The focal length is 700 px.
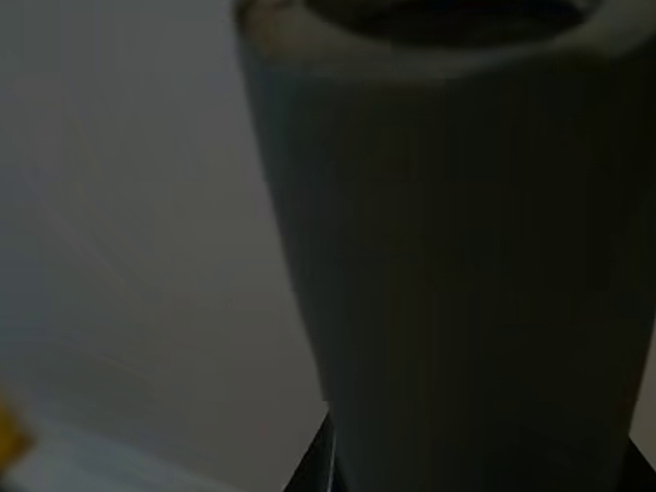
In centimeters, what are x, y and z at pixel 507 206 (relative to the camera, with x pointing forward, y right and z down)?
(4.5, 1.2, -0.3)

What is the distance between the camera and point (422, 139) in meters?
0.043

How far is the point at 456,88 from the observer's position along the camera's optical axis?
42 millimetres

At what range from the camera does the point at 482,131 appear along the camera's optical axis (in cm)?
4.3

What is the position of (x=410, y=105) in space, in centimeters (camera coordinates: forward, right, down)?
(4.3, 0.5, -0.9)

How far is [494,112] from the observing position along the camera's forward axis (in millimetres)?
43

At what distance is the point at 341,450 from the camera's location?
0.059m

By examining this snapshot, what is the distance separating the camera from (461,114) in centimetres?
4.3

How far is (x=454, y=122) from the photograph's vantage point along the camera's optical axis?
0.043 meters

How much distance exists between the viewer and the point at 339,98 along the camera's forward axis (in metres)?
0.044

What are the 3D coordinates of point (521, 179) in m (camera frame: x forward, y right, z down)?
(0.044, 0.013, -0.004)

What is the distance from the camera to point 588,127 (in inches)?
1.75
